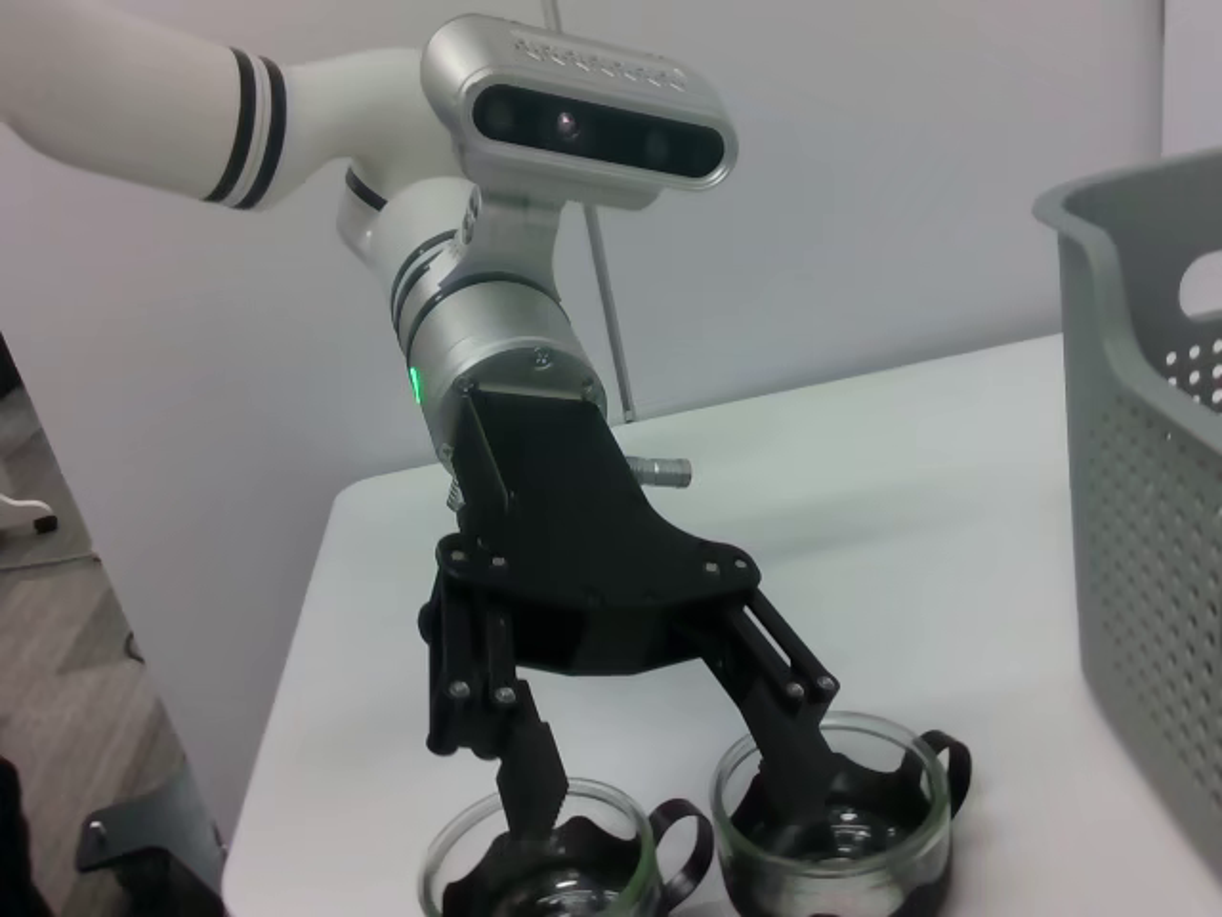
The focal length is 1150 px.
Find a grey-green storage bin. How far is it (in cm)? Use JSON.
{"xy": [1142, 363], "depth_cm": 34.1}
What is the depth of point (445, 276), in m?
0.386
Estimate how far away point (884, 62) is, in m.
0.724
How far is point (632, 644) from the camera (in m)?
0.300
